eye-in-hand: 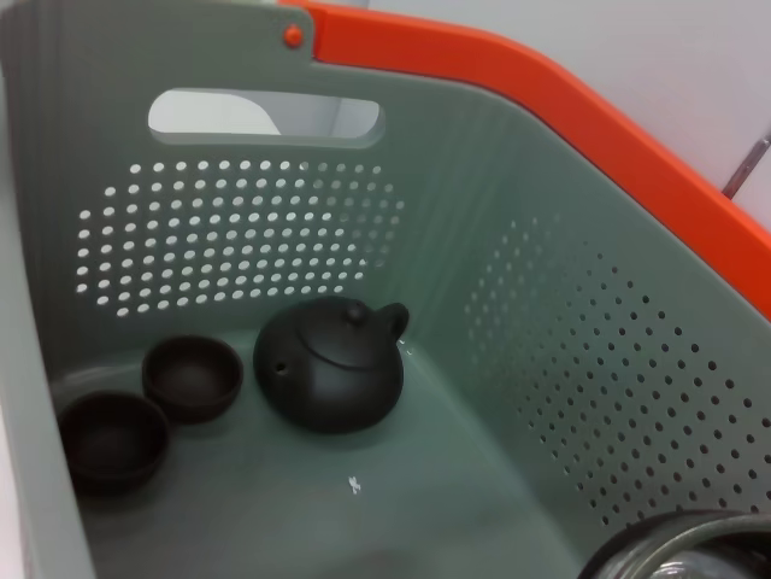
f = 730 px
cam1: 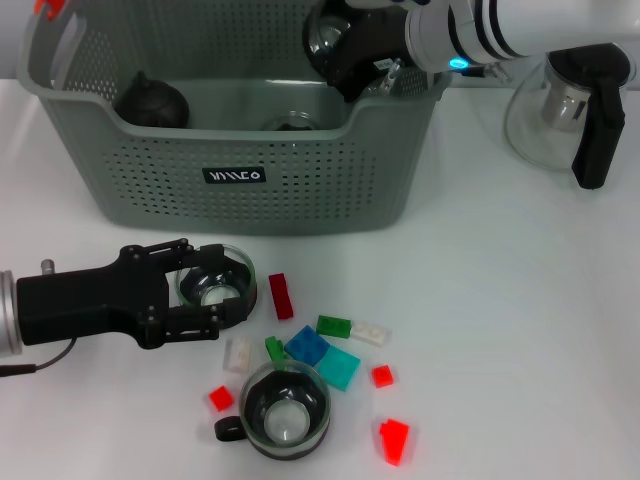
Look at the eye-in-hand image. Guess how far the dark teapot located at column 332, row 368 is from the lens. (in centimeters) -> Around 35.8cm.
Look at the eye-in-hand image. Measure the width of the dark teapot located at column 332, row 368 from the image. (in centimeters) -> Around 7.9cm.
